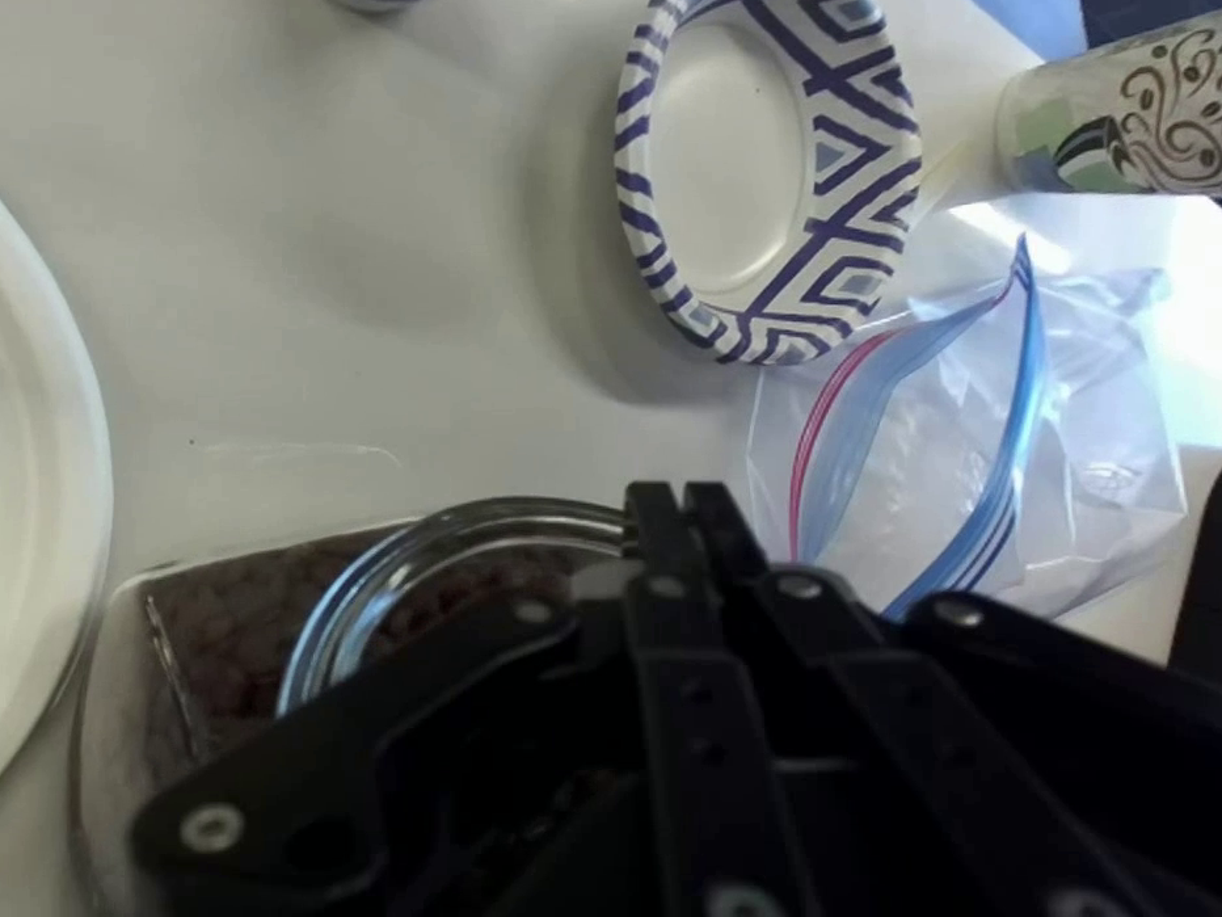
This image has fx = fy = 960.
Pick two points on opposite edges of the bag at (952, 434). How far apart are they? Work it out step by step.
Physical size ≈ 17.4 cm
Endpoints: (749, 453), (1162, 416)
Size in the image = sqrt((1162 - 749)^2 + (453 - 416)^2) = 415 px
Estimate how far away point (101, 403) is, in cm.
24.5
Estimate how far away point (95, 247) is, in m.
0.257
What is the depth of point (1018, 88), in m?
0.464
